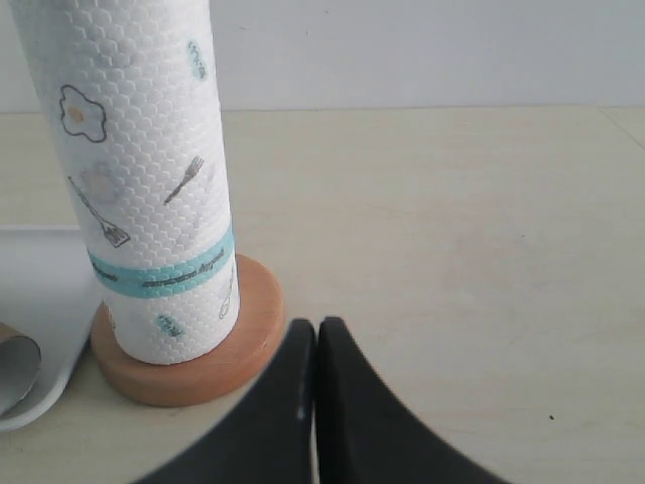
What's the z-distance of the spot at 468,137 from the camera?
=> 584 millimeters
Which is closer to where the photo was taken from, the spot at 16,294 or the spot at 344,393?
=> the spot at 344,393
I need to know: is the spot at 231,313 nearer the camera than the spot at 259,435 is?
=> no
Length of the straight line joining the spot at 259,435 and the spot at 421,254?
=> 349 millimeters
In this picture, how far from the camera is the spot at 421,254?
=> 407 millimeters
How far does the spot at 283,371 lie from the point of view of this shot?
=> 90 millimeters
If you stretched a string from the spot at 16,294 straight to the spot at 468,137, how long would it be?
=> 476 millimeters
